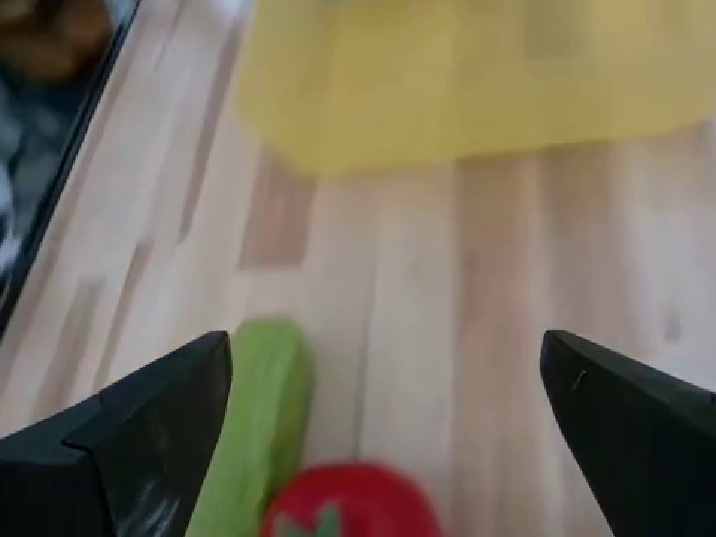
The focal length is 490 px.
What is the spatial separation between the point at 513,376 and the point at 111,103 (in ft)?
1.378

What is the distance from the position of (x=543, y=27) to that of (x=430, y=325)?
21.2 cm

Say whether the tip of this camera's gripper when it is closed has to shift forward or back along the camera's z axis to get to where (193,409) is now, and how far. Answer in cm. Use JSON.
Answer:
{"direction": "back", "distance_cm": 2.5}

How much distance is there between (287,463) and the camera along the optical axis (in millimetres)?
217

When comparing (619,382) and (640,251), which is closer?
(619,382)

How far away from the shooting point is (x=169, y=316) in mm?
302

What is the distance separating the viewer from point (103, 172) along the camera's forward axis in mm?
393

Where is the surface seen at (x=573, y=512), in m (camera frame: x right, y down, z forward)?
(0.086, 0.098, 0.195)

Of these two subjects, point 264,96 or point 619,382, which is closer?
point 619,382

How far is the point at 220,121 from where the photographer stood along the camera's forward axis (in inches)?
14.77

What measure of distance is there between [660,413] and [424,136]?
21.8 centimetres

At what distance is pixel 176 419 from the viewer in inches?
3.08

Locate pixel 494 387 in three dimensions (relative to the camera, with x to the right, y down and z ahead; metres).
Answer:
(0.063, 0.055, 0.225)

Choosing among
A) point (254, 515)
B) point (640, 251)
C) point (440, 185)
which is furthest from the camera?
point (440, 185)

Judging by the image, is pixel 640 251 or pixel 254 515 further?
pixel 640 251

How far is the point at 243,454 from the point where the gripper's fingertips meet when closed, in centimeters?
12.6

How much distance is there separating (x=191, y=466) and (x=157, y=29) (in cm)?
50.9

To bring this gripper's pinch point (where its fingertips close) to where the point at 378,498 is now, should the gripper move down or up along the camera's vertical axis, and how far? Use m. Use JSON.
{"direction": "down", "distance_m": 0.062}

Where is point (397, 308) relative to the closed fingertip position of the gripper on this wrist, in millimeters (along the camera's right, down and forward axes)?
(14, 2, 148)

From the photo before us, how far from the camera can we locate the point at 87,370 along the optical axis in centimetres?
30.3

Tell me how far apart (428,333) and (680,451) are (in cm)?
17.7

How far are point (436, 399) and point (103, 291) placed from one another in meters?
0.240

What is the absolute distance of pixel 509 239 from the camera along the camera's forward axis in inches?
10.09

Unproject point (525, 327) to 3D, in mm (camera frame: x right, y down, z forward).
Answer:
(80, 28, 234)

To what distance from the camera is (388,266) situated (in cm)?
27.0

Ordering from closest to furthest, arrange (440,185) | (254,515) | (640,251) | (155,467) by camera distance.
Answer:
(155,467) → (254,515) → (640,251) → (440,185)

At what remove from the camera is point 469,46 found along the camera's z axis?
0.325 metres
